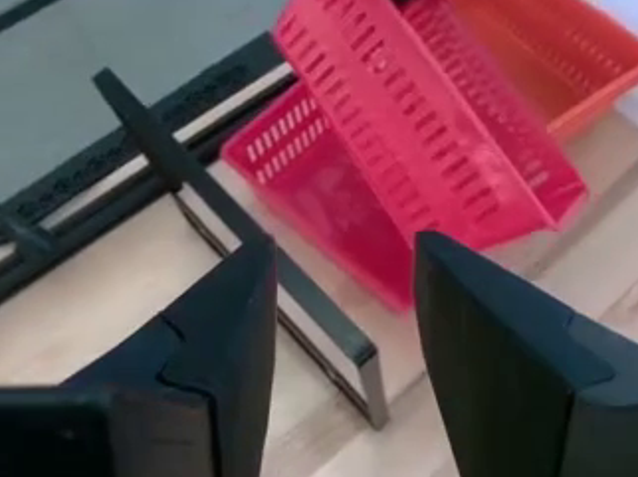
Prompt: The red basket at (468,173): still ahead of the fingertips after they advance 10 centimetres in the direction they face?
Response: yes

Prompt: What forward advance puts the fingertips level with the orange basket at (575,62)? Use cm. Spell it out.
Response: thirty-four centimetres

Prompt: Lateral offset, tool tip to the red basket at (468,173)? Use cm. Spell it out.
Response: six centimetres right

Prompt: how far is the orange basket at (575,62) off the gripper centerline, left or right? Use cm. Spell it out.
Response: nineteen centimetres right

